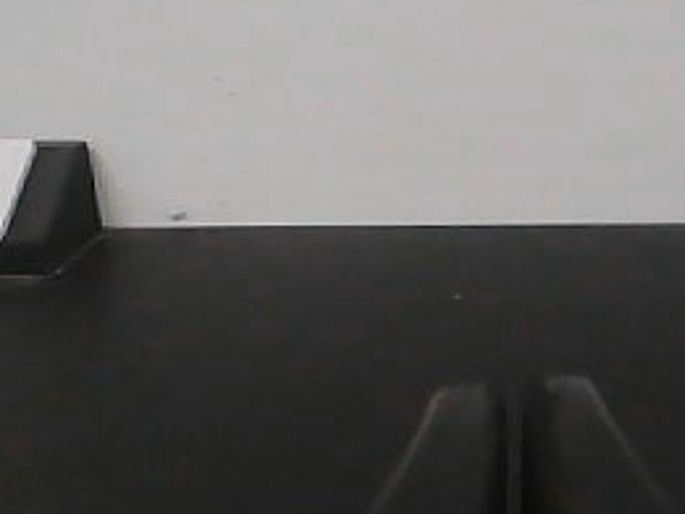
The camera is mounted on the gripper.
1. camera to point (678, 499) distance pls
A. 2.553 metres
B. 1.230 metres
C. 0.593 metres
C
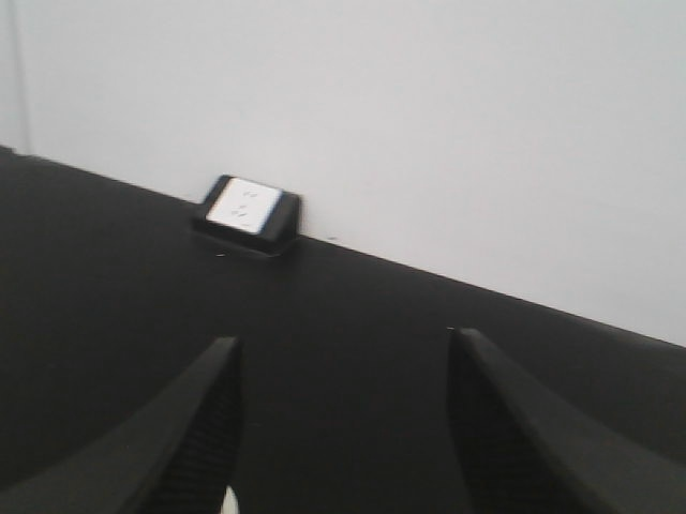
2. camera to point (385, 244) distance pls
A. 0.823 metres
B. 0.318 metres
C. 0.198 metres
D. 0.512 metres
A
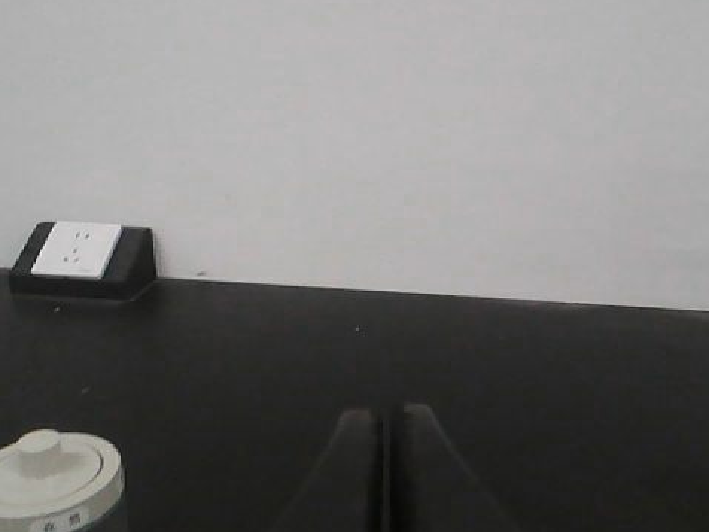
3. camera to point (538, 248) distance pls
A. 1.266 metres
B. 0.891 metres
B
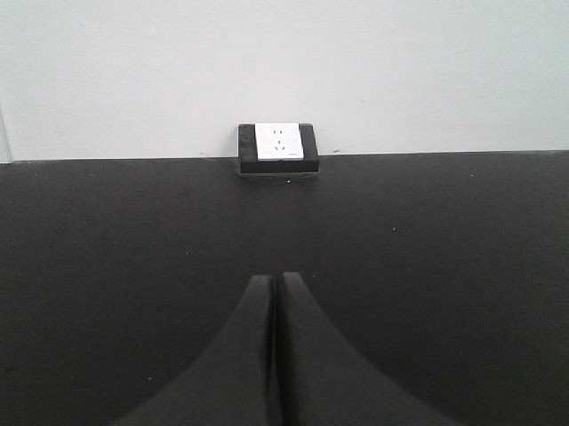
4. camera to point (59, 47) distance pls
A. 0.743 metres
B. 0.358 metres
A
